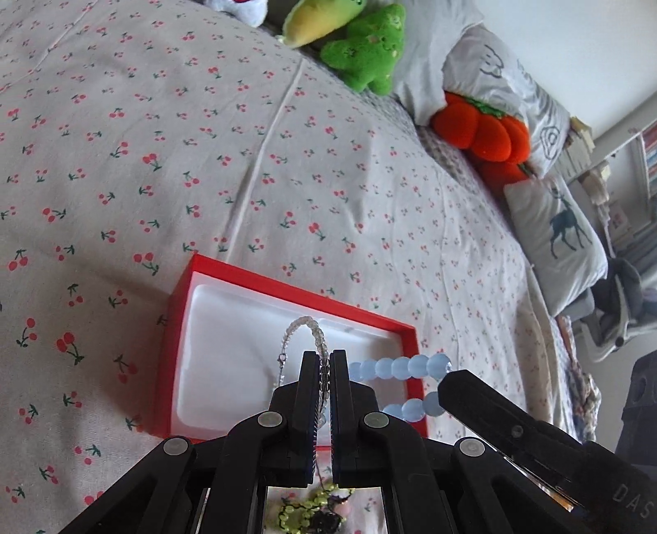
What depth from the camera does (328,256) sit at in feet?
0.978

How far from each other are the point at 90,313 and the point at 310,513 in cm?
20.6

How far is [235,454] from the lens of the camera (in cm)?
6.1

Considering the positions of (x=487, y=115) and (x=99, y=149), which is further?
(x=487, y=115)

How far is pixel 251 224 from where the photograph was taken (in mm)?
255

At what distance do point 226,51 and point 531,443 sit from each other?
0.464 meters

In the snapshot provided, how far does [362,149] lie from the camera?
39.7cm

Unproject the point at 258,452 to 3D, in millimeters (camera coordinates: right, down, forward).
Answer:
(-17, 43, 63)

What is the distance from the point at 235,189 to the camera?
258 mm

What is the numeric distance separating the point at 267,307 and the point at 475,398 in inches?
5.45

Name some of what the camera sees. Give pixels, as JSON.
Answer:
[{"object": "clear bead bracelet", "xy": [318, 336]}]

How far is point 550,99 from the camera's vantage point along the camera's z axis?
2.480 feet

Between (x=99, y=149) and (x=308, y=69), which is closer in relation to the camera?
(x=99, y=149)

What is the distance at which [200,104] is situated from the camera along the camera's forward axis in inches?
10.42

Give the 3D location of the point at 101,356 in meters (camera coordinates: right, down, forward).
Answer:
(-0.138, 0.049, 0.139)

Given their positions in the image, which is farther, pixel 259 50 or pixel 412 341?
pixel 259 50

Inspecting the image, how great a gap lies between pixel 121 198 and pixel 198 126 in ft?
0.392

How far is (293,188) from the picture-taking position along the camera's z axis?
30.3 cm
